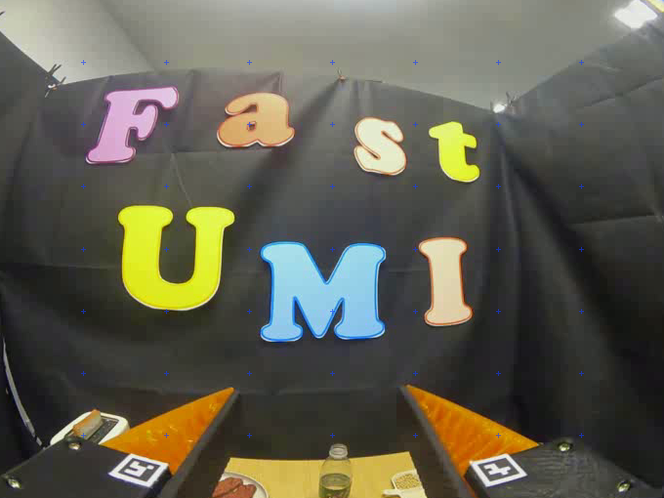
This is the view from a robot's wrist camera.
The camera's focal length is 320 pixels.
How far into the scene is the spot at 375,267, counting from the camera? 88.4 cm
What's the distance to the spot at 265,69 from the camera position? 94.7 cm
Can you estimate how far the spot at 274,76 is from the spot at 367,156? 47.3 cm
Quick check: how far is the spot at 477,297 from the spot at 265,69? 114.1 cm
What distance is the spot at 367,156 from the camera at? 96.5 cm
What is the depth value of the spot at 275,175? 88.0 cm
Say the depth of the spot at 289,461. 63.2 cm
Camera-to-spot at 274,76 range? 95.3 cm
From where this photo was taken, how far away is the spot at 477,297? 93.8 cm
